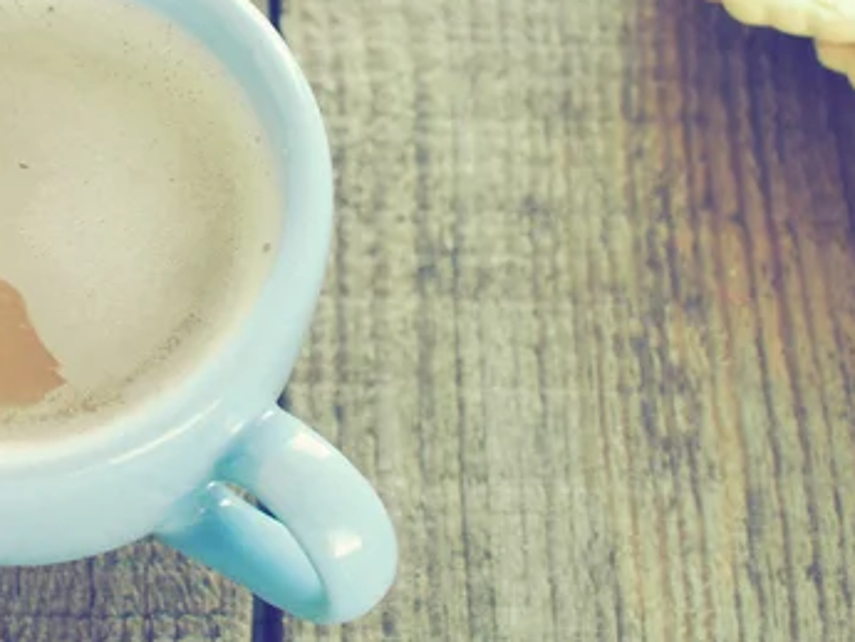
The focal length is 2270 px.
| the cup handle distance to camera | 275 mm. |
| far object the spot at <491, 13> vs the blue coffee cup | The spot at <491, 13>. |
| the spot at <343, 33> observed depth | 360 mm. |
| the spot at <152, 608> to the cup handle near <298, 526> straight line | 52 mm. |
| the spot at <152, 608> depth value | 321 mm. |
